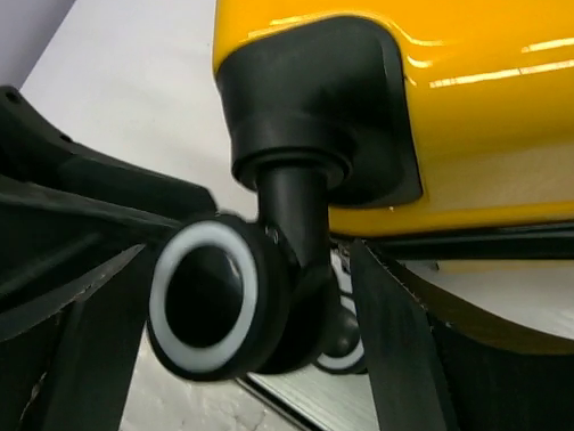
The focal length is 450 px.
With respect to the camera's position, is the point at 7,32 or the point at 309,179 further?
the point at 7,32

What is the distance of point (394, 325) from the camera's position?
0.10m

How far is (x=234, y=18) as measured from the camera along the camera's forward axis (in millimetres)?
165

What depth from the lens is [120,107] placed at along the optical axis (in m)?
0.51

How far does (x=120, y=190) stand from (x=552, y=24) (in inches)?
6.96

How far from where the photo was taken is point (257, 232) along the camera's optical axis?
0.14m

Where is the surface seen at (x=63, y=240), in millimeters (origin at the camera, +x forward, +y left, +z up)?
(159, 81, -9)

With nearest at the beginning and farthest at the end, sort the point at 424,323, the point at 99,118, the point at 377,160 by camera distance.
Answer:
the point at 424,323 < the point at 377,160 < the point at 99,118

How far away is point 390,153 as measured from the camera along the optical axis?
0.518ft

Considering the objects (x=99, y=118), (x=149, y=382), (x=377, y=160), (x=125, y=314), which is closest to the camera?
(x=125, y=314)

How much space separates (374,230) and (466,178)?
0.190 feet

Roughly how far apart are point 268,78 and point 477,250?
0.12m

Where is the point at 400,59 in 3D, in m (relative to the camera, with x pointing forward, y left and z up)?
(0.139, -0.035, 0.048)

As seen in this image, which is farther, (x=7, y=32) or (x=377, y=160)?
(x=7, y=32)

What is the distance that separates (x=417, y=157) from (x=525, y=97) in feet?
0.12

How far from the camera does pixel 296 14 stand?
15.4cm

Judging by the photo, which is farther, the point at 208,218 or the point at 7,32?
the point at 7,32

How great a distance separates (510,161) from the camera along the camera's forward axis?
0.15m

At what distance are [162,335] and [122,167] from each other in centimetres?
10.0

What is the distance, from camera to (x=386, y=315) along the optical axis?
11.3 centimetres

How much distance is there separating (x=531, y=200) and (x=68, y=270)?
177 millimetres

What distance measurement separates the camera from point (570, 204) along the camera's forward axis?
0.18m

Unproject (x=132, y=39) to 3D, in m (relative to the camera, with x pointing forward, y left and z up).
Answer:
(0.544, 0.193, 0.220)
